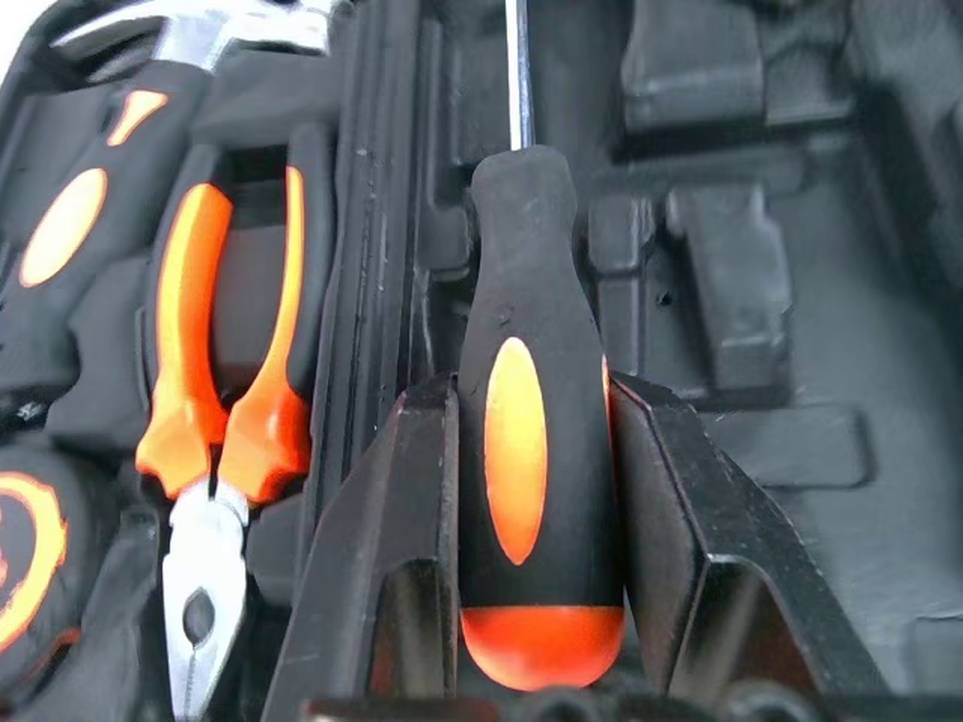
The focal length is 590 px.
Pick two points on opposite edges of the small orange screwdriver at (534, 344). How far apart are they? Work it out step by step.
True size ~ 2.0 cm
Endpoints: (463, 345), (599, 344)
Apparent size = sqrt((599 - 463)**2 + (345 - 344)**2) = 136 px
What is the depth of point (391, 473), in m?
0.066
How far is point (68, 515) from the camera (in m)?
0.140
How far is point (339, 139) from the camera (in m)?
0.160
